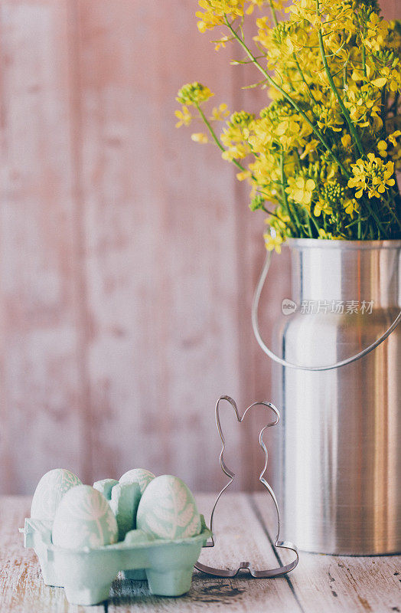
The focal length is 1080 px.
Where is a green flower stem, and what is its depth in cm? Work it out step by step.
Position in the image: (287, 98)
Endpoints: (224, 15), (348, 178)
Apparent size = √((348 - 224)² + (178 - 15)²) = 205 px
True size ≈ 13.1 cm
Distance = focal length × true size / apparent size = 1080 × 13.1 / 205 = 69.0 cm
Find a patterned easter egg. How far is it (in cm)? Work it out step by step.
Position in the image: (84, 520)
Endpoints: (56, 545), (106, 500)
Apparent size = √((106 - 56)² + (545 - 500)²) = 67 px
True size ≈ 4.0 cm
Distance = focal length × true size / apparent size = 1080 × 4.0 / 67 = 64.5 cm
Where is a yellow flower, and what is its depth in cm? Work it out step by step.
Position in the image: (372, 176)
Endpoints: (348, 185), (393, 168)
Apparent size = √((393 - 348)² + (185 - 168)²) = 48 px
True size ≈ 3.2 cm
Distance = focal length × true size / apparent size = 1080 × 3.2 / 48 = 72.0 cm
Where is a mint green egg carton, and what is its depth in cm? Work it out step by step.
Position in the image: (114, 558)
Endpoints: (24, 545), (193, 563)
Apparent size = √((193 - 24)² + (563 - 545)²) = 170 px
True size ≈ 10.3 cm
Distance = focal length × true size / apparent size = 1080 × 10.3 / 170 = 65.4 cm
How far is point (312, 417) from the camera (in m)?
0.751
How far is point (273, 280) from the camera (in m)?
0.956
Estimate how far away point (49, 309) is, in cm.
94.5
